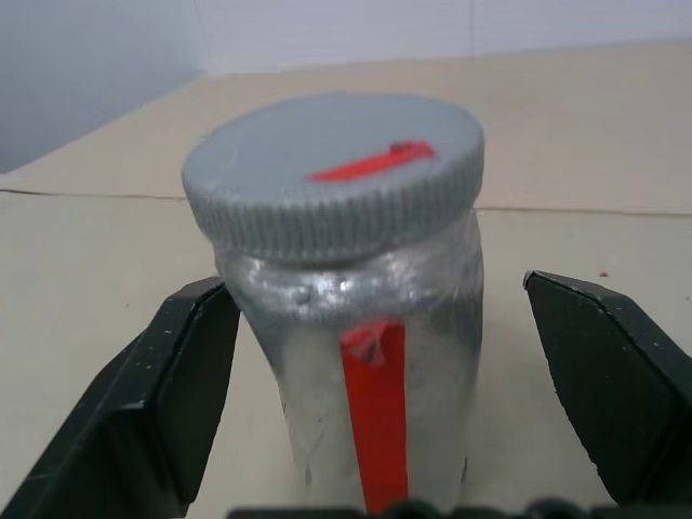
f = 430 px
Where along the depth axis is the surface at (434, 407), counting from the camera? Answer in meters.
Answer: 0.083
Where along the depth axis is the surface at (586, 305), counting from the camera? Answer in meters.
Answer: 0.077
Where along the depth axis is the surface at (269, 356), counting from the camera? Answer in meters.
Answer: 0.078
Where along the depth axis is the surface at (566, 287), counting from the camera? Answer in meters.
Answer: 0.085
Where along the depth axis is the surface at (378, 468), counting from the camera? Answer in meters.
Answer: 0.079
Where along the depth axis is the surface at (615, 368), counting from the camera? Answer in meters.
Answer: 0.069
